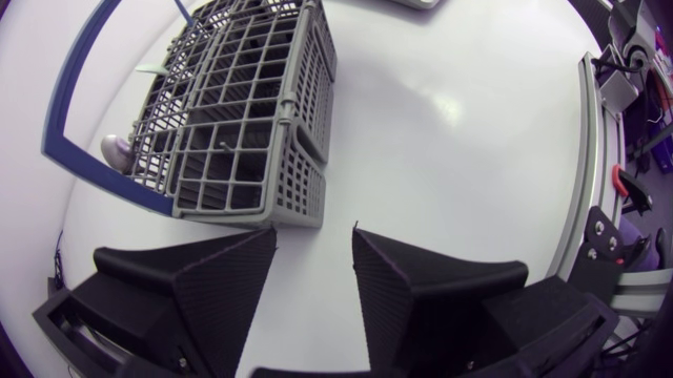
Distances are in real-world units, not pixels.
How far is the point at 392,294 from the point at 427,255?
0.017m

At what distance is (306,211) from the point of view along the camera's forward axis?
0.173m

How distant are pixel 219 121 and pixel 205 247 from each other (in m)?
0.117

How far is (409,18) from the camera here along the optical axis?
274 mm

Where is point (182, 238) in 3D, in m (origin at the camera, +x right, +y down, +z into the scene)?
(-0.178, 0.084, 0.248)

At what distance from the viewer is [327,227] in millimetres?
217

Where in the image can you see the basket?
(247, 125)

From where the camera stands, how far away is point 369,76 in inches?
10.07

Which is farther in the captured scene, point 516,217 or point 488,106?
point 488,106

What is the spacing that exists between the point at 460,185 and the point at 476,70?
14.9 cm

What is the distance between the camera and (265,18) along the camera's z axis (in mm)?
165

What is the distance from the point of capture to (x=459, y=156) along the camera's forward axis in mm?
208

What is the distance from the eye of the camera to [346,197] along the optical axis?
0.221 m

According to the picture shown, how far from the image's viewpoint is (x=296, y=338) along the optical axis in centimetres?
19.0

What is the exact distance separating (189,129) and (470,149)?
9.75 inches

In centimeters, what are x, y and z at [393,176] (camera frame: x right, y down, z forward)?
(6.3, 0.5, 21.7)

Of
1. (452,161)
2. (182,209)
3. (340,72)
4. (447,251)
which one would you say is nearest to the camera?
(182,209)

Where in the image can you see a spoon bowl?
(117, 150)

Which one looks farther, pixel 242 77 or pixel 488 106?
pixel 488 106
